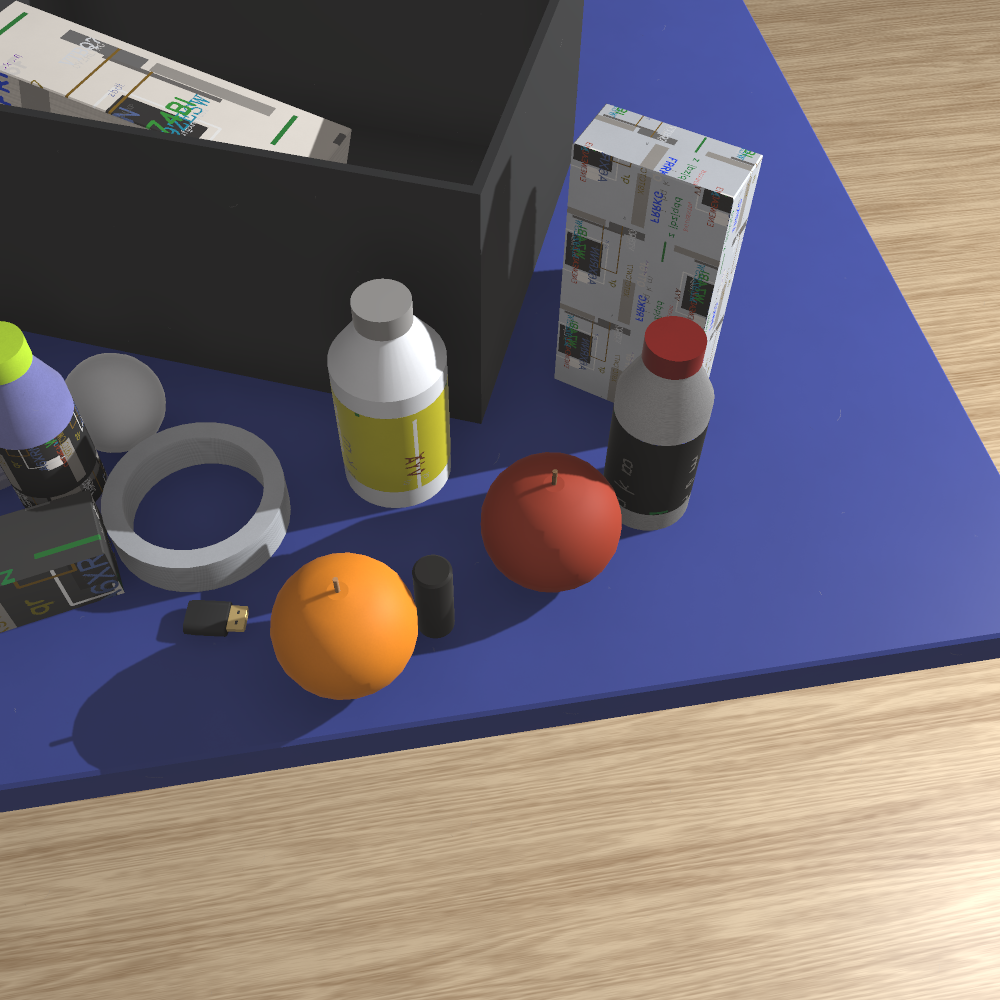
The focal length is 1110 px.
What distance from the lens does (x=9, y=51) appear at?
2.104ft

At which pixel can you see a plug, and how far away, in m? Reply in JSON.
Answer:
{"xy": [214, 618], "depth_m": 0.576}

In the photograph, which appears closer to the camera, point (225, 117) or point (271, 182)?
point (271, 182)

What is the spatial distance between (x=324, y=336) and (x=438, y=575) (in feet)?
0.580

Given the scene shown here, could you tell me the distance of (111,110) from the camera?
630 millimetres

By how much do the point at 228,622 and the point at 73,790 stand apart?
0.109m

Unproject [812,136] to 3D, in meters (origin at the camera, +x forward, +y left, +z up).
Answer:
(0.832, -0.234, 0.272)

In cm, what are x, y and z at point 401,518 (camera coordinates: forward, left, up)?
(62.5, 5.5, -1.0)

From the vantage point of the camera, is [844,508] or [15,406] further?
[844,508]

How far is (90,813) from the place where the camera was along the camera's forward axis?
52.68 inches

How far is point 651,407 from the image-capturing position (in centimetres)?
54.6

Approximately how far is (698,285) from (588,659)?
0.660 ft

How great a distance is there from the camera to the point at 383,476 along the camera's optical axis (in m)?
0.605

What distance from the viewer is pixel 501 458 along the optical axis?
65.0 centimetres

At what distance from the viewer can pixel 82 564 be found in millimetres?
562

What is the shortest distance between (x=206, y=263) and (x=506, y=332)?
0.183 meters

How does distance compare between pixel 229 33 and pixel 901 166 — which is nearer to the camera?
pixel 229 33

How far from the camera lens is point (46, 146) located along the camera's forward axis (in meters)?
0.573
